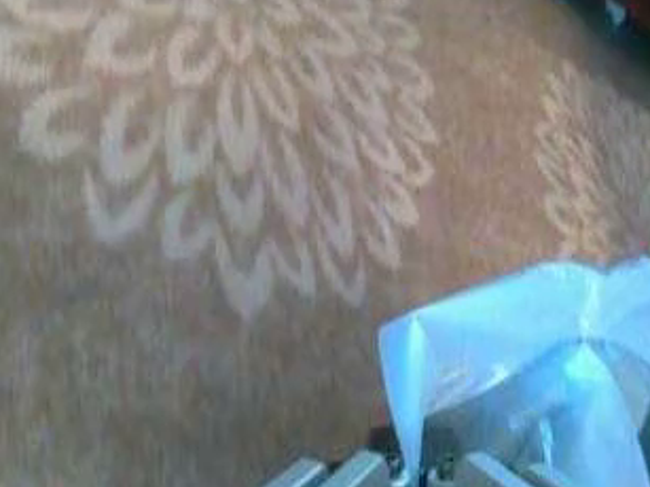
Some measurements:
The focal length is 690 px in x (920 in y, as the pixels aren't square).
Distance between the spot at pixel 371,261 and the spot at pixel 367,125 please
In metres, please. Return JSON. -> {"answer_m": 0.11}
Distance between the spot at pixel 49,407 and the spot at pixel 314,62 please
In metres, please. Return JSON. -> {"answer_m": 0.33}
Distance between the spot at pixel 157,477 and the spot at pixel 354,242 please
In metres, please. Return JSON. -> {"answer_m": 0.22}
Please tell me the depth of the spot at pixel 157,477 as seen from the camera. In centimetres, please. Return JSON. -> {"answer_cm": 40}
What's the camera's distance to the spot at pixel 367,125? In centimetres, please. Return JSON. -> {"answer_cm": 62}
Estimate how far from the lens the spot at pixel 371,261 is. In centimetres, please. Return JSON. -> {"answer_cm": 56}
